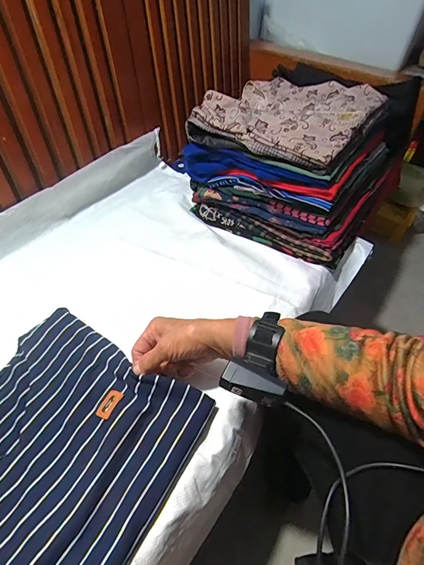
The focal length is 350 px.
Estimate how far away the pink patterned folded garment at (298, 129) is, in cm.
67.7
